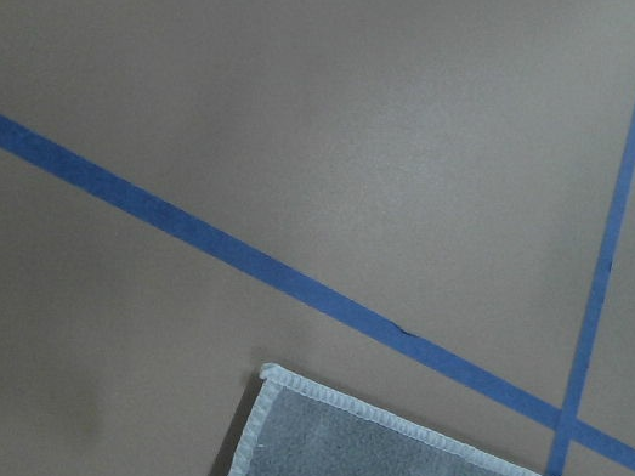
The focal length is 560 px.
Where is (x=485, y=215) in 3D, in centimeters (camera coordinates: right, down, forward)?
(7.7, -1.0, 26.4)

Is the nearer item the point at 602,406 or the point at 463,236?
the point at 463,236

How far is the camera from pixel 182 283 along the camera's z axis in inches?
8.01

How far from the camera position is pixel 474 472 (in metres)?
0.243

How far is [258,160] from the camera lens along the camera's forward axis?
0.222 metres

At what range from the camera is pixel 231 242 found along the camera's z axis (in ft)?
0.699

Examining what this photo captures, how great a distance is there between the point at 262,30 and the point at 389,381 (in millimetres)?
153

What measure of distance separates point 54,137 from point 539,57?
233 millimetres

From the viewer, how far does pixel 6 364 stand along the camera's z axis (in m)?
0.177

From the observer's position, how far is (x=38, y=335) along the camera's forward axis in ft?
0.596

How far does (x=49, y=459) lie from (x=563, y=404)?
0.222 m

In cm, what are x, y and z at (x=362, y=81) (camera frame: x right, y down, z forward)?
(1.9, -6.8, 24.6)

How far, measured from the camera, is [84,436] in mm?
184

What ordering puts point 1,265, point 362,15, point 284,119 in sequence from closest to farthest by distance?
point 1,265, point 284,119, point 362,15

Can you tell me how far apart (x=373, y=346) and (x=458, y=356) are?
4.2 cm

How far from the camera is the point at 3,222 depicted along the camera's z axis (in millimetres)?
182

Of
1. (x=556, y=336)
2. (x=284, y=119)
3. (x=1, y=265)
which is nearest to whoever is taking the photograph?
(x=1, y=265)

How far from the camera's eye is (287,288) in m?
0.220

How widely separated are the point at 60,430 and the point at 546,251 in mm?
224

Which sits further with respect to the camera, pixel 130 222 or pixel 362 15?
pixel 362 15

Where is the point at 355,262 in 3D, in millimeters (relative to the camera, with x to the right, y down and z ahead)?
(15, 10, 234)

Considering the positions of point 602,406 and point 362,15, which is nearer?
point 362,15

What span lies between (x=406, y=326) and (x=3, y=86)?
17.7 cm
